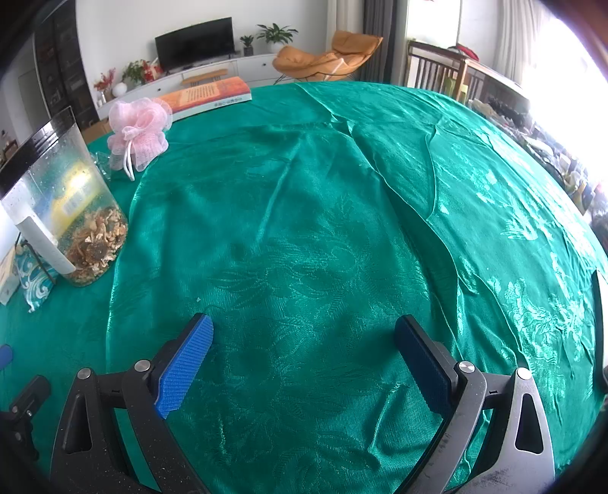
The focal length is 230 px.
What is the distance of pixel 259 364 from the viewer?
0.101 m

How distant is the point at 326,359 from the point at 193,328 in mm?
63

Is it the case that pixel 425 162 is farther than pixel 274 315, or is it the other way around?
pixel 425 162

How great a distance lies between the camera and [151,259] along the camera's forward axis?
13.9cm

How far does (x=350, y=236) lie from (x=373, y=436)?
116mm

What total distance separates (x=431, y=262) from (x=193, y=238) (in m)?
0.156

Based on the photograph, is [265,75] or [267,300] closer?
[267,300]

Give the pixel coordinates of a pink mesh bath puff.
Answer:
(139, 129)

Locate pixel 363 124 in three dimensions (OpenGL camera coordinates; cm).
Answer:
(7.8, 16.0, -25.6)

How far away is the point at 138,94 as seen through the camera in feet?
5.533

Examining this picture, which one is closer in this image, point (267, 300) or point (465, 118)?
point (267, 300)

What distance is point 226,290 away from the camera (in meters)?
0.125

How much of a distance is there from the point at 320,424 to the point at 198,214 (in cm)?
15.5

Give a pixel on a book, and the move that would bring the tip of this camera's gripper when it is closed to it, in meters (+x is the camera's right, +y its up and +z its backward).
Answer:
(209,95), offset (-0.155, 0.299, -0.181)

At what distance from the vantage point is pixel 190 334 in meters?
0.088

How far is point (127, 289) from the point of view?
12.4 centimetres

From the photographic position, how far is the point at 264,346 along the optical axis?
4.20 inches

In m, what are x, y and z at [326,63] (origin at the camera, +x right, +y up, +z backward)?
(0.187, 1.364, -1.297)

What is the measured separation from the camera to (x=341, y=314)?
11.6cm
